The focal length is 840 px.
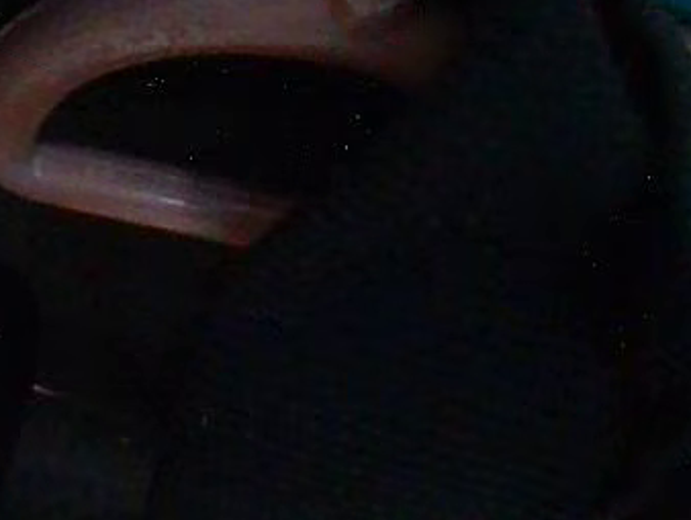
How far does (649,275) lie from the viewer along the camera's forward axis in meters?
0.065

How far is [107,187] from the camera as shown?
3.00 inches

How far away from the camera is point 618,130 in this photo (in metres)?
0.063

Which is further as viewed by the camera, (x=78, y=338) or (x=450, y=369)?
(x=78, y=338)

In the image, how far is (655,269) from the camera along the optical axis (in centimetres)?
6.5

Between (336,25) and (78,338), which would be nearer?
(336,25)

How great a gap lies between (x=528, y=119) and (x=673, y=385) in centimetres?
2.3

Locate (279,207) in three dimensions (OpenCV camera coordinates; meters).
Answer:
(-0.006, -0.005, 0.073)

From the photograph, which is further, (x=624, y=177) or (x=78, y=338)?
(x=78, y=338)

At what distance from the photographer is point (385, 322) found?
68 millimetres

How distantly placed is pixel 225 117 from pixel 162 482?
0.115ft

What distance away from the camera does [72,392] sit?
3.85 inches

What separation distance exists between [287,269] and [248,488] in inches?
0.83

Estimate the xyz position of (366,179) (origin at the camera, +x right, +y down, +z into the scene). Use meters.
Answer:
(0.001, -0.006, 0.063)

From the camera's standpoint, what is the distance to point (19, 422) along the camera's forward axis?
9.3 centimetres

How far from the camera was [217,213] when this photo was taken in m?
0.074

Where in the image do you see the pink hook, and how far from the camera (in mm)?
(178, 11), 67 mm
